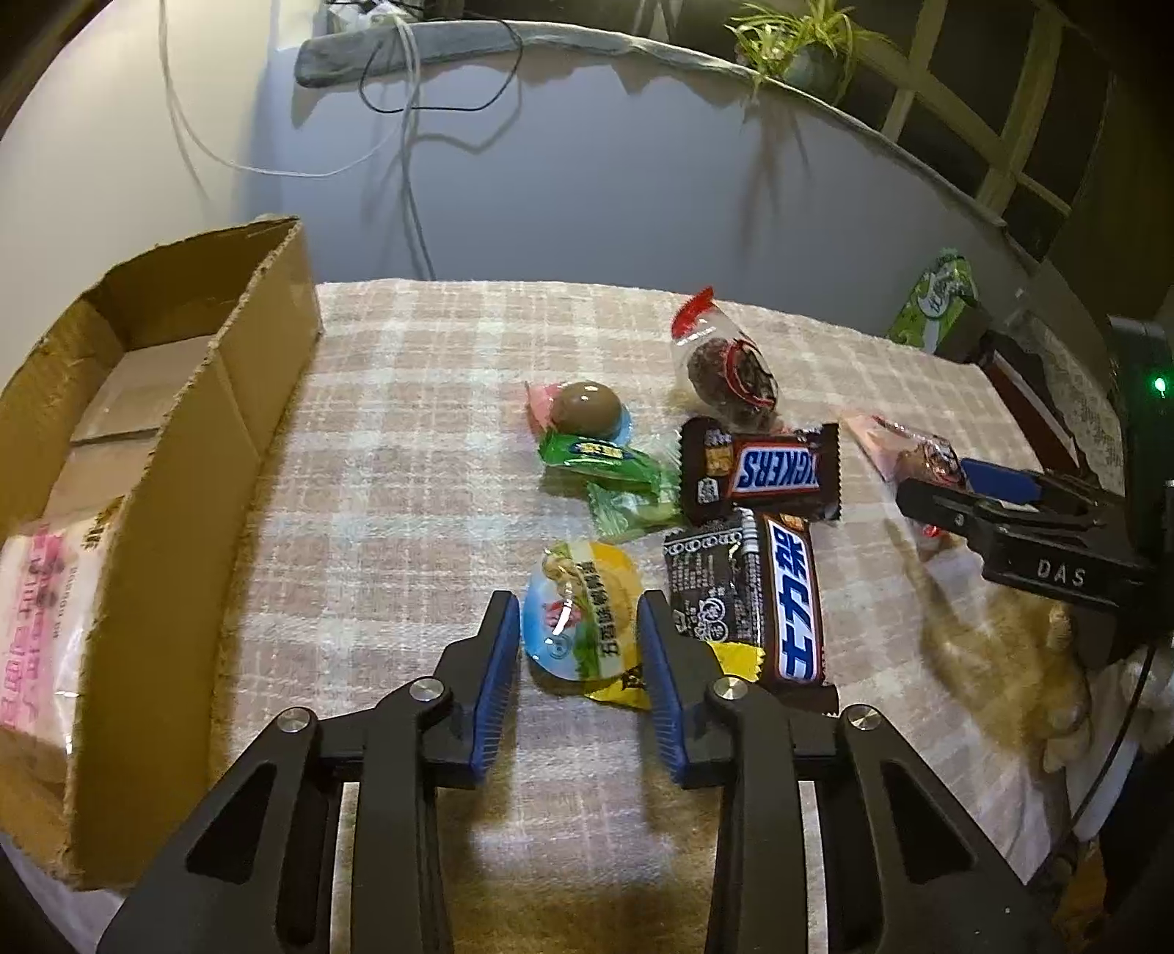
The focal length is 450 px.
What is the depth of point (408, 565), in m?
0.14
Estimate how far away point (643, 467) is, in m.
0.16
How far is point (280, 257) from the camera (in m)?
0.13
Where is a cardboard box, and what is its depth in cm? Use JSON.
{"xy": [238, 286], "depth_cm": 17.2}
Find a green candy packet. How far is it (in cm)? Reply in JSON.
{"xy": [605, 461], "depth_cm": 15.8}
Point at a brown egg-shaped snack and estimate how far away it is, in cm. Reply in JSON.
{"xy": [585, 409], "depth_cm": 16.9}
